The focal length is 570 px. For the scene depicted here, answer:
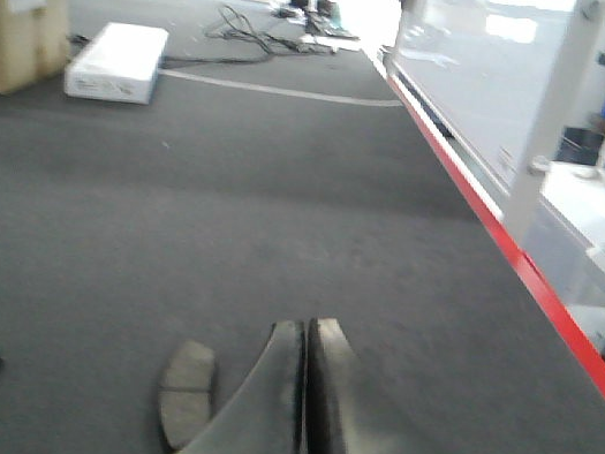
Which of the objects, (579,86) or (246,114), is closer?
(579,86)

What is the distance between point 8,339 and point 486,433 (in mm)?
359

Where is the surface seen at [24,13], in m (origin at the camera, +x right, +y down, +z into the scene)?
(-0.475, -0.366, 0.977)

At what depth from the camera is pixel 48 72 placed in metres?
1.104

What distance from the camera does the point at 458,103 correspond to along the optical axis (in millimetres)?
1109

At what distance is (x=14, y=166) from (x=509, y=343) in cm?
60.9

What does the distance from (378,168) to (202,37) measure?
114.3cm

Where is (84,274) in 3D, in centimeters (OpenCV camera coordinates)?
(-19.9, 4.4, 52.2)

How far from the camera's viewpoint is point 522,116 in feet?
2.625

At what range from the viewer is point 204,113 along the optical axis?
3.459 feet

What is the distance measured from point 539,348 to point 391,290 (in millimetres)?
144

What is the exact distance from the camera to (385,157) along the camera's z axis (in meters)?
0.966

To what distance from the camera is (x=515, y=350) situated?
510 millimetres

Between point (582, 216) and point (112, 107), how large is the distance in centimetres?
139.6

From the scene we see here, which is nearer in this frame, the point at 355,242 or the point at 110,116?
the point at 355,242

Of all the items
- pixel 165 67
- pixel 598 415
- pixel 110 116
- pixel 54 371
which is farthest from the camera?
pixel 165 67

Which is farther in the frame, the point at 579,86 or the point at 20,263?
the point at 579,86

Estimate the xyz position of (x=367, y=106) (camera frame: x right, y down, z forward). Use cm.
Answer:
(14.5, -27.1, 127.4)

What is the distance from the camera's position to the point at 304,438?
9.5cm

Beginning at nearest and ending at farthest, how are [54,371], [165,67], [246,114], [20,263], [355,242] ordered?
[54,371] → [20,263] → [355,242] → [246,114] → [165,67]

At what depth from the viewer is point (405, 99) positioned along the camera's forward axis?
1410 millimetres

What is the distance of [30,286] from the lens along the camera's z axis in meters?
0.496

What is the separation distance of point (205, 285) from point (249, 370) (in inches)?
4.81
